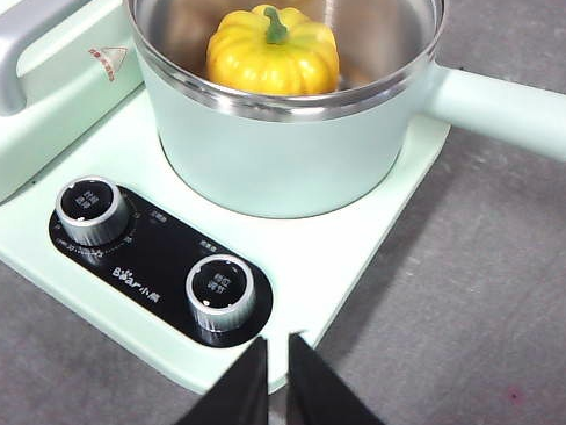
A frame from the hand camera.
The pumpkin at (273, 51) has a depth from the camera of 0.296 m.
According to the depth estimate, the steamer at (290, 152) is 0.246 m from the camera.
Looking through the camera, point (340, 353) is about 0.310 m away.
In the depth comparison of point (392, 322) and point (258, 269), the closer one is point (258, 269).
